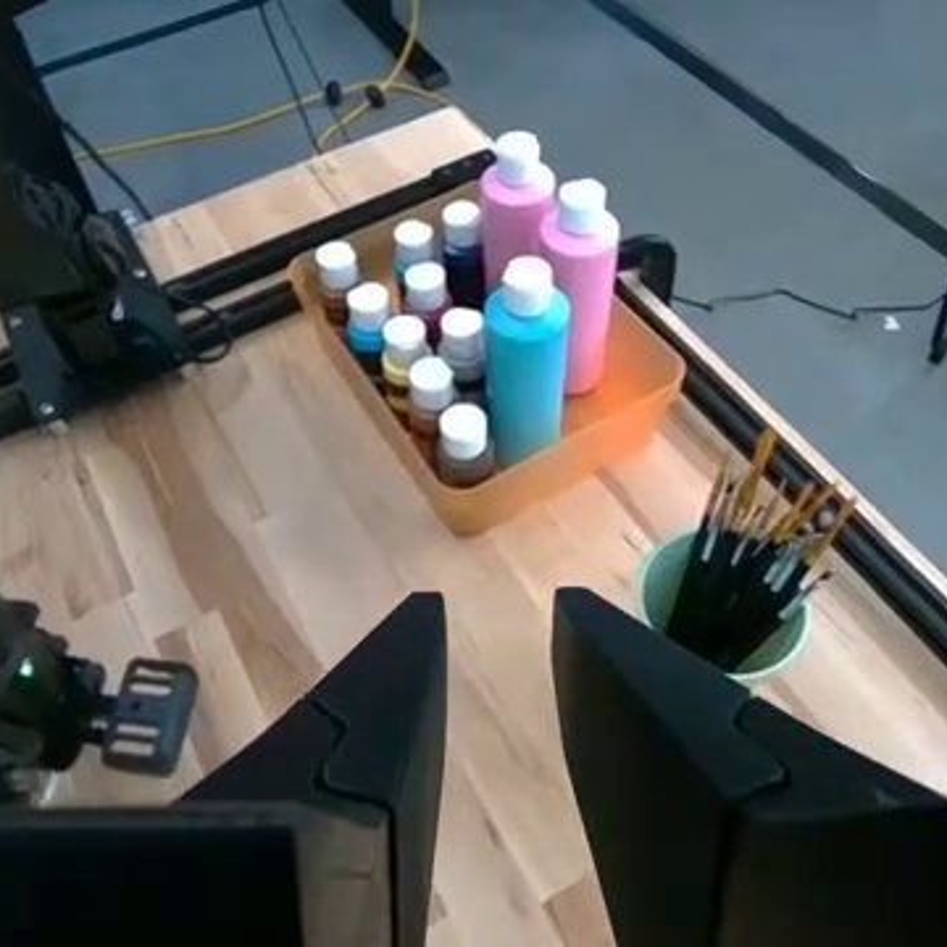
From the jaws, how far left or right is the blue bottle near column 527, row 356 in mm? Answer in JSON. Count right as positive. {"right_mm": 47}
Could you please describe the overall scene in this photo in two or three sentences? A wooden work surface holds an orange bin of white-capped bottles in various colours and a pale green cup full of slender brushes. Two black gripper fingers reach in from the bottom of the view, and other black equipment is visible on the left. Beyond the table is a grey floor with some cables on it.
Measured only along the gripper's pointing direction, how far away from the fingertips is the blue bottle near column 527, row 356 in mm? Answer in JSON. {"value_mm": 392}
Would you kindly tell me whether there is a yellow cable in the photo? Yes, there is a yellow cable in the background.
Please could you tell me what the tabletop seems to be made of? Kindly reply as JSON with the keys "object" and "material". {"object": "tabletop", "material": "wood"}
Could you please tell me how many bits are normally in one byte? One byte normally contains eight bits.
